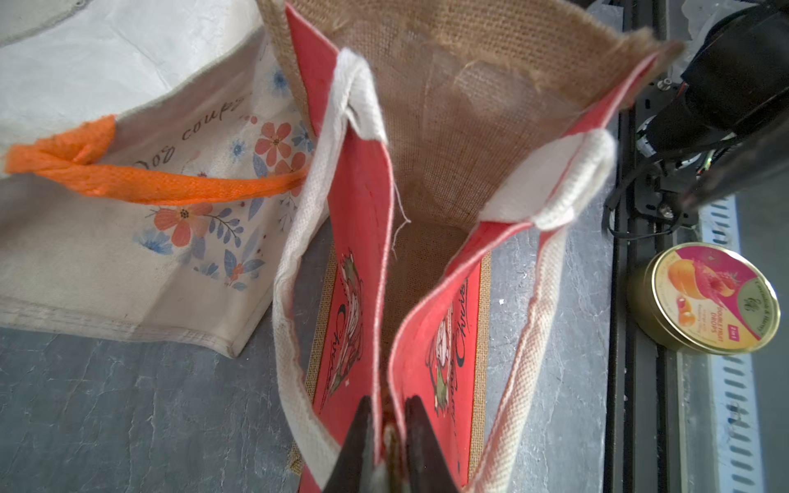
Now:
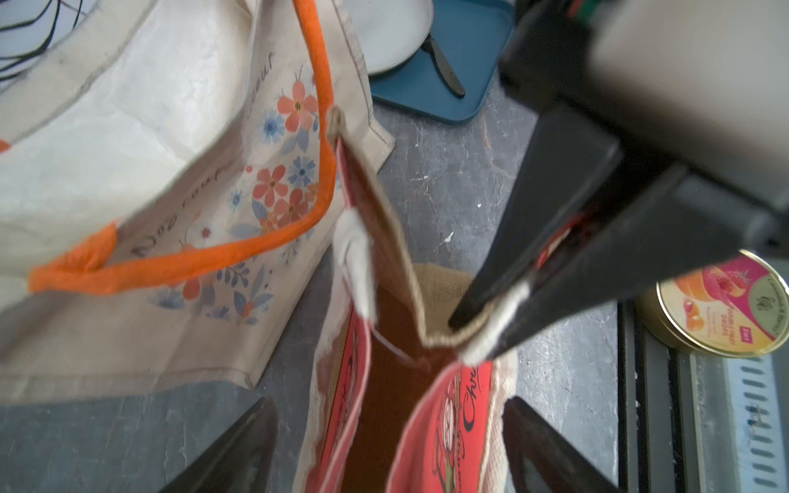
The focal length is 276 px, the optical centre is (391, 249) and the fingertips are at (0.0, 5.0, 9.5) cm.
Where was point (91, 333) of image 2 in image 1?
[66, 260]
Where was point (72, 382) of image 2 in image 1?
[38, 311]
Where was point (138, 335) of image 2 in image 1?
[118, 273]
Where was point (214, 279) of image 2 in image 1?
[206, 231]
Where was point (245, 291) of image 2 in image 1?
[236, 252]
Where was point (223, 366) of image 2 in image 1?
[205, 330]
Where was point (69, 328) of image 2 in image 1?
[42, 248]
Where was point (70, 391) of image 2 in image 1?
[36, 320]
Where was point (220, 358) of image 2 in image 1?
[203, 320]
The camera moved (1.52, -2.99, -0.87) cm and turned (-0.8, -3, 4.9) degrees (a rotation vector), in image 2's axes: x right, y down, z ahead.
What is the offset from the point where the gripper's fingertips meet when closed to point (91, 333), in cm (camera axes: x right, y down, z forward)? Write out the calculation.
Match in image 1: (66, 260)
Lens distortion: small, but non-square pixels can throw off triangulation
Depth by eye ≈ 16.6 cm
Right of the camera ≈ -18.2 cm
Down from the camera ≈ 4.8 cm
Offset = (right, down, depth) − fingertips = (-18.2, 4.8, 16.6) − (0.0, 5.0, 9.5) = (-18.2, -0.2, 7.1) cm
Between the fingers? no
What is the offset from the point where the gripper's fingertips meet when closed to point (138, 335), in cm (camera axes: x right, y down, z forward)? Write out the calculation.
Match in image 1: (118, 273)
Lens distortion: small, but non-square pixels can throw off triangulation
Depth by eye ≈ 19.3 cm
Right of the camera ≈ -17.8 cm
Down from the camera ≈ 5.6 cm
Offset = (right, down, depth) − fingertips = (-17.8, 5.6, 19.3) − (0.0, 5.0, 9.5) = (-17.8, 0.6, 9.8) cm
Between the fingers? no
